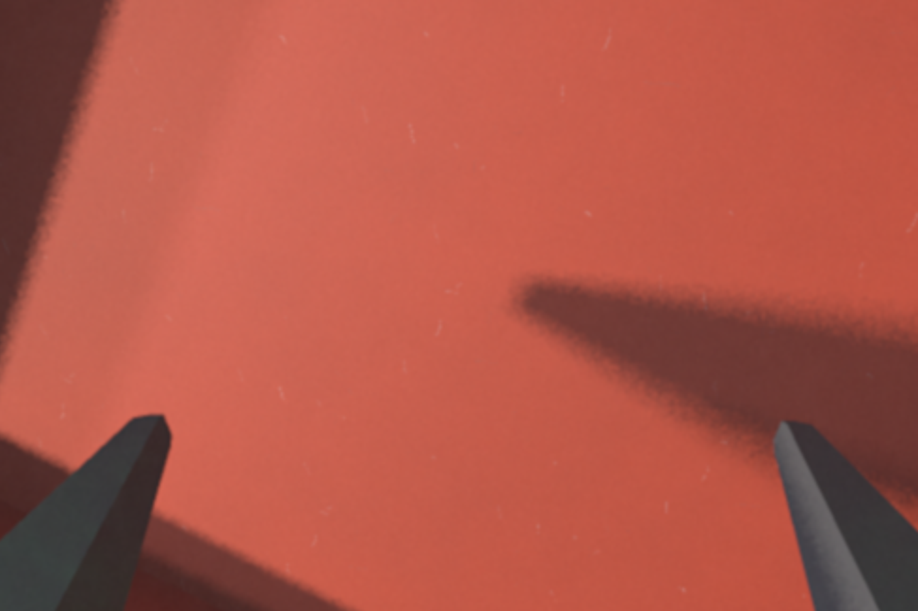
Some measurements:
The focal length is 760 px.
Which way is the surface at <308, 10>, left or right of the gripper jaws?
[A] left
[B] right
A
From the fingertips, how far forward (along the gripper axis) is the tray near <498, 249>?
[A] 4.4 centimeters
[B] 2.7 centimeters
A
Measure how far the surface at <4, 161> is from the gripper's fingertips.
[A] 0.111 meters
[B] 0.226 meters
A
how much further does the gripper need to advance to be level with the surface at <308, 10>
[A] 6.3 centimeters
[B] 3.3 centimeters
A
